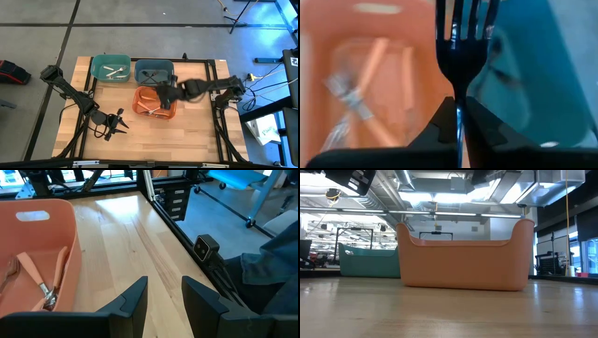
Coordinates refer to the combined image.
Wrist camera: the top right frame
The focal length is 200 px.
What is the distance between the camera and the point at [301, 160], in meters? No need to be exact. 0.27 m.
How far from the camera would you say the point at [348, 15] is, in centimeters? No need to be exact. 25 cm.
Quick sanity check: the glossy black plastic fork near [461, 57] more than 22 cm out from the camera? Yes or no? No.
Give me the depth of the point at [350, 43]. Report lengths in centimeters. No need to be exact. 31 cm.
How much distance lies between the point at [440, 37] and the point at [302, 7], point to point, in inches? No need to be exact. 8 in.
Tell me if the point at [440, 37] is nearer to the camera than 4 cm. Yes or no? No.
